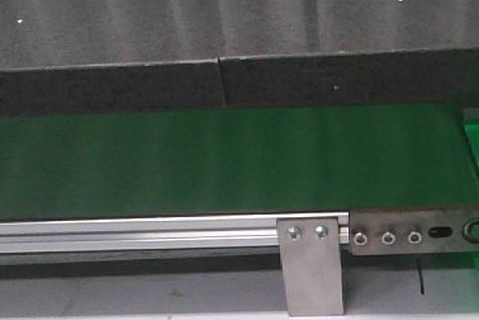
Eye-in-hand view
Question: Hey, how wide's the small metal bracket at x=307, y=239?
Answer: Around 1.3 inches

